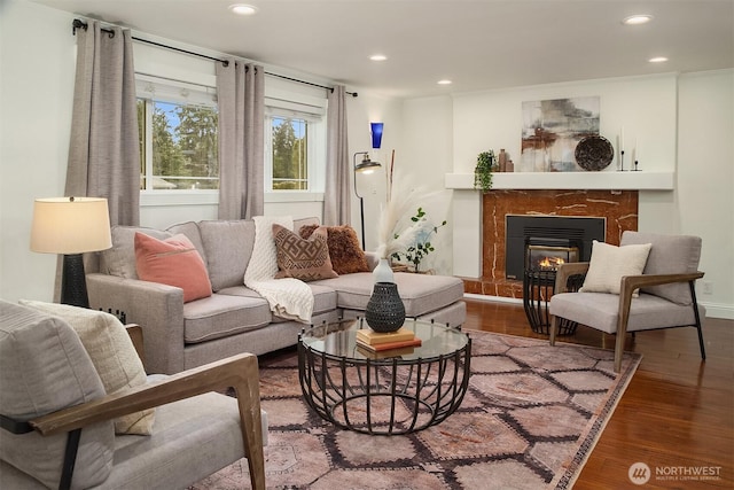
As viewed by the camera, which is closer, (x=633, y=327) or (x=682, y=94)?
(x=633, y=327)

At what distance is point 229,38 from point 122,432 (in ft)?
10.4

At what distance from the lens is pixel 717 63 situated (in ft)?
16.6

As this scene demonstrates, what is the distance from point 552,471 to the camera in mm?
2430

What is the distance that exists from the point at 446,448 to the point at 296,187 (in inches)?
140

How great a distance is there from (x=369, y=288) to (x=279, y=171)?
6.10 feet

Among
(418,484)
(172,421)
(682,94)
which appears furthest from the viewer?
(682,94)

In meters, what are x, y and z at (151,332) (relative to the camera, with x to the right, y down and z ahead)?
(-1.13, 0.46, 3.16)

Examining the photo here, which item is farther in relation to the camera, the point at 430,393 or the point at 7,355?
the point at 430,393

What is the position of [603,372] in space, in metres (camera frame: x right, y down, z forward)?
(1.48, 0.80, 3.76)

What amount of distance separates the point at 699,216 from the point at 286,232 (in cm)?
383

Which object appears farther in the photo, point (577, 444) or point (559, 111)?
point (559, 111)

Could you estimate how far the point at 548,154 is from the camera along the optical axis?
611 centimetres

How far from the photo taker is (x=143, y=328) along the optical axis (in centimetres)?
320

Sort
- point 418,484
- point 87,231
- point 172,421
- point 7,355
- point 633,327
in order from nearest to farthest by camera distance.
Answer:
point 7,355
point 172,421
point 418,484
point 87,231
point 633,327

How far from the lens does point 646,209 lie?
224 inches

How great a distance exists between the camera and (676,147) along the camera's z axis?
5555 millimetres

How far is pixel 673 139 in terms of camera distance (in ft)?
18.2

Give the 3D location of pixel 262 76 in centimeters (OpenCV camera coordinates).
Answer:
(-85, -137, 486)

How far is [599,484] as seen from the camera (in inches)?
91.7

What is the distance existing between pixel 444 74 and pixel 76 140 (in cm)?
320

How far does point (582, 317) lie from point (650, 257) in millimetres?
717

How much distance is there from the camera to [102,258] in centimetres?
368
